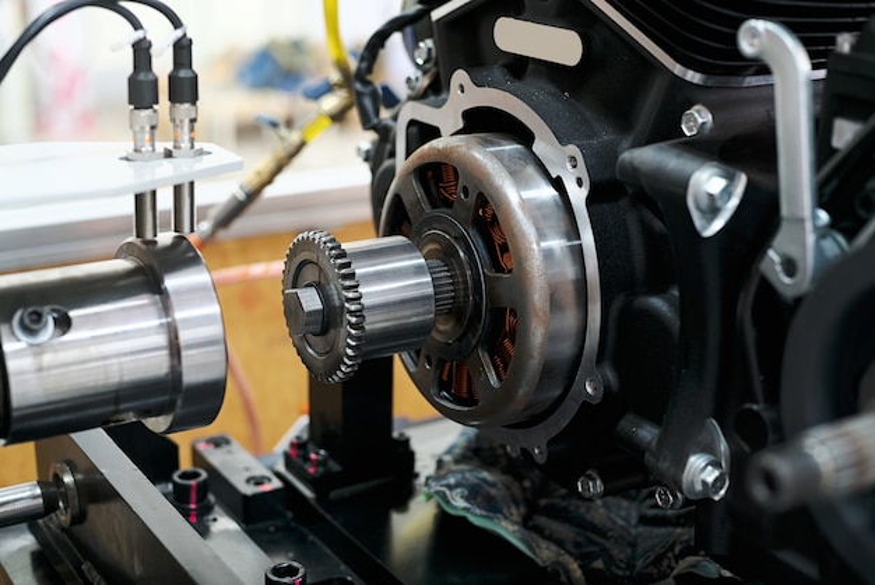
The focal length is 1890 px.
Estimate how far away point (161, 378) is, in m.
0.86
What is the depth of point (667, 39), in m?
0.87
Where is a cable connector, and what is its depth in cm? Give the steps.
Location: (143, 104)
Edge pixels: (141, 39), (144, 160)
Size in pixels = √((144 − 141)² + (160 − 39)²) = 121 px
Real size ≈ 5.7 cm
Depth = focal length × real size ÷ size in pixels = 1890 × 5.7 ÷ 121 = 89.0 cm
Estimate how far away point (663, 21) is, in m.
0.87
